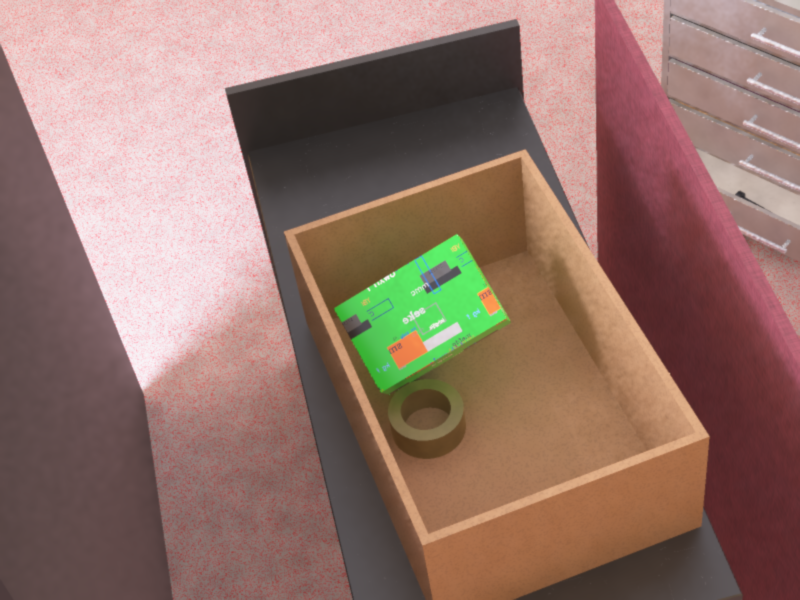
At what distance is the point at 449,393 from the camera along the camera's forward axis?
2.175 m

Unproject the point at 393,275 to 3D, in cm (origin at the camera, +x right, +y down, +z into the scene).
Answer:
(-1.0, -3.7, 215.2)

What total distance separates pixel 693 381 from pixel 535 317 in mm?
416

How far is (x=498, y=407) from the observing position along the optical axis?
220.7 cm

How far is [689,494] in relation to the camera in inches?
77.21

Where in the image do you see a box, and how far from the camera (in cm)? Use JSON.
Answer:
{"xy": [422, 315], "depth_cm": 213.6}

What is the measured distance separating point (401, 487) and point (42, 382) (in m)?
0.539

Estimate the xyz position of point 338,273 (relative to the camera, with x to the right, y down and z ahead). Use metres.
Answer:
(-0.097, -0.042, 2.287)

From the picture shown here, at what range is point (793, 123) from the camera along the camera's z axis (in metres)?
2.974

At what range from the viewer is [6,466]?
1.680 meters

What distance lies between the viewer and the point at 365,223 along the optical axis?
2.229 metres

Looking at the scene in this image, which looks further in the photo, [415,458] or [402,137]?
[402,137]

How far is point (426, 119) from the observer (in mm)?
2652

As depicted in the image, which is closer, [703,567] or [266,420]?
[703,567]

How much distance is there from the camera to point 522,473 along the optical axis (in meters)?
2.124

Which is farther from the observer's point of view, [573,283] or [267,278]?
[267,278]

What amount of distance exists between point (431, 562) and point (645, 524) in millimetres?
324

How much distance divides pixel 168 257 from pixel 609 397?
1.477 m
